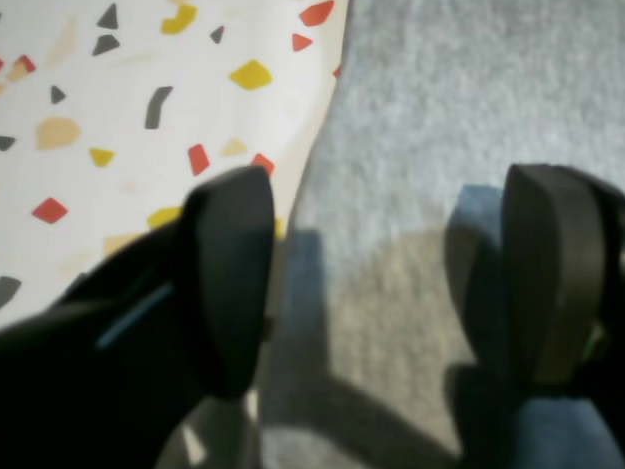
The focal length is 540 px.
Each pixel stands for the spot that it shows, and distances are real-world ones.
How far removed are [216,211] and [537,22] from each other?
0.406 ft

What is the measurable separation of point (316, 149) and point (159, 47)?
0.066 m

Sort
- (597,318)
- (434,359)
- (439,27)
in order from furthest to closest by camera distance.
1. (439,27)
2. (434,359)
3. (597,318)

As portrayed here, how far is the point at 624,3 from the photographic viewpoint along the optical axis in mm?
154

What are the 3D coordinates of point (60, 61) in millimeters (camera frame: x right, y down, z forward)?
(-79, -56, 191)

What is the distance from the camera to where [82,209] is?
173 mm

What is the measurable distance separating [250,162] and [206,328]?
3.52 inches

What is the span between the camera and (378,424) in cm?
13.0

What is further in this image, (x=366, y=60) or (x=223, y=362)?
(x=366, y=60)

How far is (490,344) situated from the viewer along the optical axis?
0.127 m

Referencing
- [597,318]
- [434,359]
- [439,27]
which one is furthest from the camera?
[439,27]

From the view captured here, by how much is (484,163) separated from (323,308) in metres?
0.059

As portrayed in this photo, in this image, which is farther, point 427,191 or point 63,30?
point 63,30

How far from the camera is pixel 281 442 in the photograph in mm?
136

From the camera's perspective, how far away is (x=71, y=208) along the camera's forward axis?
6.85 inches

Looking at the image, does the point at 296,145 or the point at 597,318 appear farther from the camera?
the point at 296,145

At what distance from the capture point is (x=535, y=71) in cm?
15.3

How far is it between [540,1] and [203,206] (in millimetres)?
133

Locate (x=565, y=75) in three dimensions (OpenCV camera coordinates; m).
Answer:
(0.074, -0.047, 0.151)

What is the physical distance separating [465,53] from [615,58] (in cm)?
4.4

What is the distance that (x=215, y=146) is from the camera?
0.171 metres

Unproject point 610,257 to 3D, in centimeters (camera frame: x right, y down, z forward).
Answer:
(4.4, 0.3, 7.4)

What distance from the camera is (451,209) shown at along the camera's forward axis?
0.451 feet
